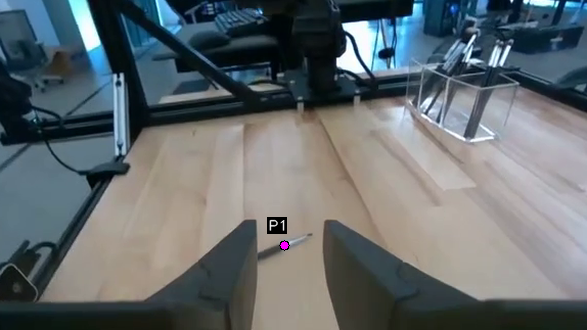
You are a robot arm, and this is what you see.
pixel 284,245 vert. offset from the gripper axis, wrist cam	down by 12.5 cm
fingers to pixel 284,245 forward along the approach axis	19.2 cm
